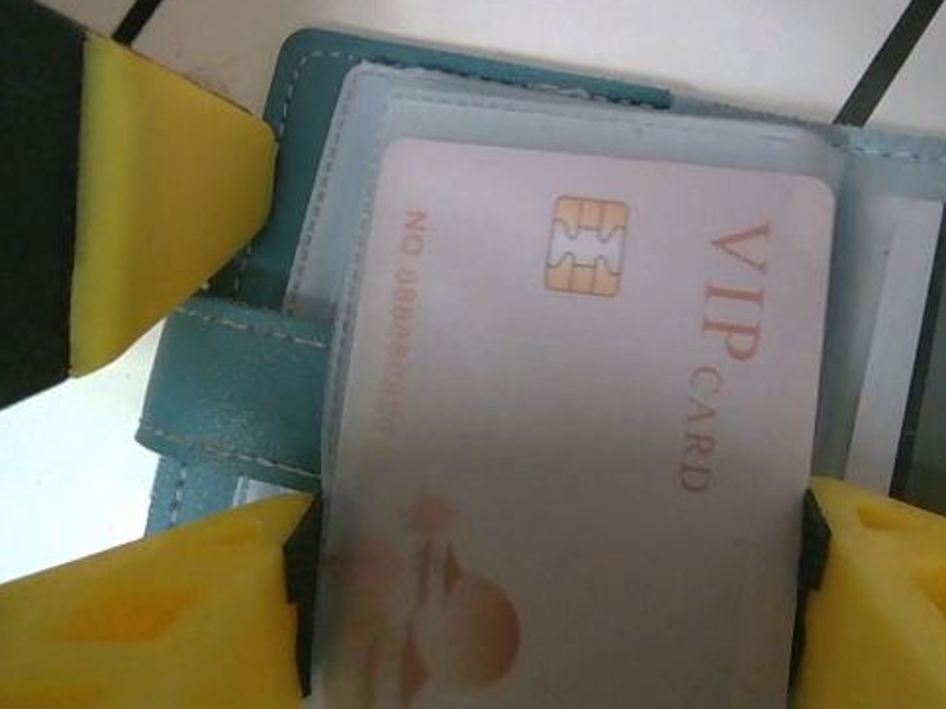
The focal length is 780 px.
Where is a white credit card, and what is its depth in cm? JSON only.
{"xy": [580, 386], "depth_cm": 8.9}
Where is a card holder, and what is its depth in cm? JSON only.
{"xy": [267, 414], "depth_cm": 10.0}
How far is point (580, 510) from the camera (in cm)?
8.6
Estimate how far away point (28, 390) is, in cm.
7.6
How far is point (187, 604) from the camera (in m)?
0.07
